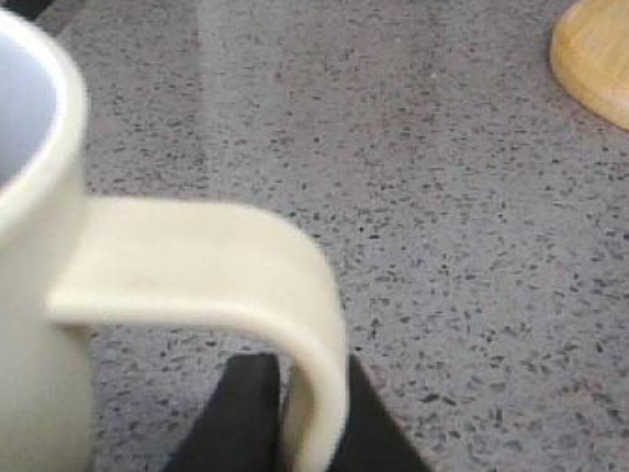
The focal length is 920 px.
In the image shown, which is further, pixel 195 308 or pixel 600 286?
pixel 600 286

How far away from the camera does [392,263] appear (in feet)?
0.748

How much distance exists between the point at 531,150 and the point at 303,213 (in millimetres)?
76

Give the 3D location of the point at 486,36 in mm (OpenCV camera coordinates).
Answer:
(64, -75, 345)

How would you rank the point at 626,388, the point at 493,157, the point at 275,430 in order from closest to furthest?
the point at 275,430
the point at 626,388
the point at 493,157

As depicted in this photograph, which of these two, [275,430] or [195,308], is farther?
[275,430]

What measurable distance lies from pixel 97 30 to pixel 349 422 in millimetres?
282

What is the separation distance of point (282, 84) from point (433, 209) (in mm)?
87

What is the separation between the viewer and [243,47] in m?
0.334

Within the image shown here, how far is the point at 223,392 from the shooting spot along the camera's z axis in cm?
10.9

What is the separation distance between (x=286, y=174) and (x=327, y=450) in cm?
17.8

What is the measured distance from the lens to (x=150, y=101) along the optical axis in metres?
0.298

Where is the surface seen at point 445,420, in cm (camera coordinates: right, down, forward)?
(2.6, 3.7, 18.6)

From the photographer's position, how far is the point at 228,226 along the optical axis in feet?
0.285

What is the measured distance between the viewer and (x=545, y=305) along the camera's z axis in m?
0.216

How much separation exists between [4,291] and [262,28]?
11.49 inches

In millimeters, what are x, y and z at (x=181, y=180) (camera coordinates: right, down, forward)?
(-37, -16, 258)

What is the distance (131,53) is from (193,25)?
33 millimetres

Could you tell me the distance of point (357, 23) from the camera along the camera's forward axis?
35.6cm

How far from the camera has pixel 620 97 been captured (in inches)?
11.25

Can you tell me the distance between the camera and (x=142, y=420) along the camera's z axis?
0.601 ft

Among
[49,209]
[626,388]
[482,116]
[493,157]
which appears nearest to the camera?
[49,209]
